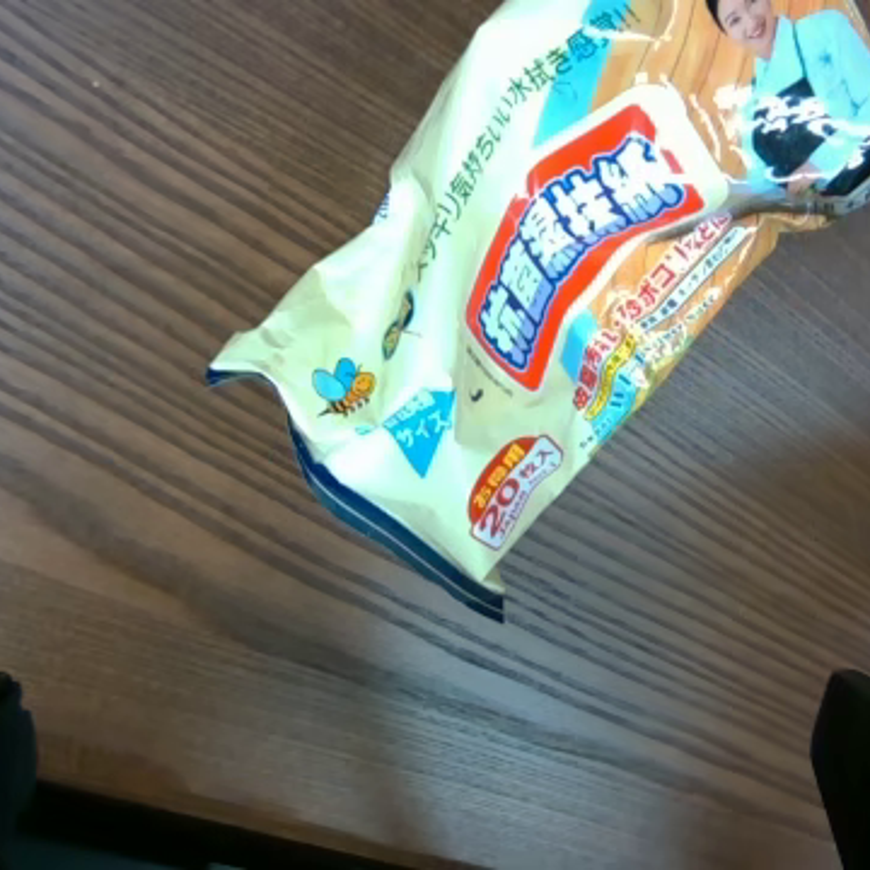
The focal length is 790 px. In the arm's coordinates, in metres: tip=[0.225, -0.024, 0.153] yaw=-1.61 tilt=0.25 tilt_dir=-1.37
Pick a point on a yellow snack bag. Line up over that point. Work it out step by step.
Yellow snack bag: at (651, 131)
Spot straight below the gripper: (308, 386)
Error right in the picture ≈ 0.094 m
Error up in the picture ≈ 0.064 m
Picture right, in the arm's axes = (cos(yaw), sin(yaw)) = (cos(-1.61), sin(-1.61)) = (-0.039, -0.999)
Picture up, in the arm's axes = (-sin(yaw), cos(yaw)) = (0.999, -0.039)
Move = error right × picture right + error up × picture up = 0.094 × (-0.039, -0.999) + 0.064 × (0.999, -0.039) = (0.060, -0.096) m
New position = tip + move = (0.225, -0.024) + (0.060, -0.096) = (0.285, -0.120) m
Distance to move = √(0.060² + (-0.096)²) = 0.113 m
Lined up to begin with (within 0.02 m)? 0.113 ≥ 0.02, so no
